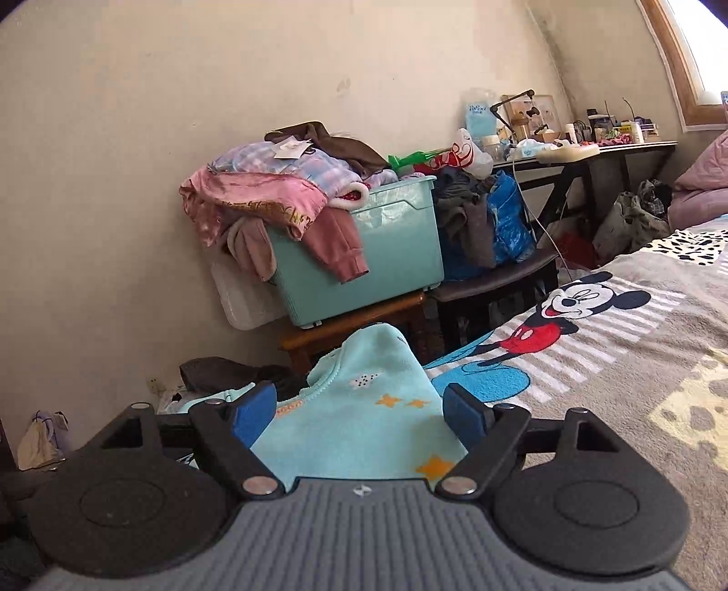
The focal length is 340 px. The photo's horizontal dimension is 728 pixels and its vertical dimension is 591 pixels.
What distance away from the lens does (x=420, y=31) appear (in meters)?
1.140

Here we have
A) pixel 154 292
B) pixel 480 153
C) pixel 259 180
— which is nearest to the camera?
pixel 259 180

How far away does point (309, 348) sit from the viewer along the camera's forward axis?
37.06 inches

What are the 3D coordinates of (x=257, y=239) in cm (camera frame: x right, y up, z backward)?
(-25.7, 17.2, -81.6)

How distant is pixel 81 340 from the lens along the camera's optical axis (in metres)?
1.089

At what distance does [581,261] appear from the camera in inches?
51.88

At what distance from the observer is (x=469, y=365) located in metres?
0.327

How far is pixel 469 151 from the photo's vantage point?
3.064ft

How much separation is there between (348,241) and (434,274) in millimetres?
290

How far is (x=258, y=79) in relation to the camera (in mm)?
1057

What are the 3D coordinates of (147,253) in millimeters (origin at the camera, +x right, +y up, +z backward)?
(-811, 208, -1103)

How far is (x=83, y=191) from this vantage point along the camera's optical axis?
96.1 cm

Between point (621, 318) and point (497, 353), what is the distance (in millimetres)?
166

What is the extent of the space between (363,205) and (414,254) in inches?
8.37

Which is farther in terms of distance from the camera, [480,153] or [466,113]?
[466,113]

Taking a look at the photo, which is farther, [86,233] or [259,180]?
[86,233]

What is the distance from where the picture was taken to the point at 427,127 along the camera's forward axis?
4.186 feet

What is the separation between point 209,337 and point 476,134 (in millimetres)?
1369

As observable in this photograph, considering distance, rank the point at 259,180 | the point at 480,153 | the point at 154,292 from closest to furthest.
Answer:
the point at 259,180 < the point at 480,153 < the point at 154,292

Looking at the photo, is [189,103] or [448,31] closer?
[189,103]

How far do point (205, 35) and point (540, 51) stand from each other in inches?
65.96

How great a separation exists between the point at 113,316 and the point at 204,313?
0.413 metres

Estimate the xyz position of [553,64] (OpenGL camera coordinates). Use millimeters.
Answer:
(1080, 1360, -1289)
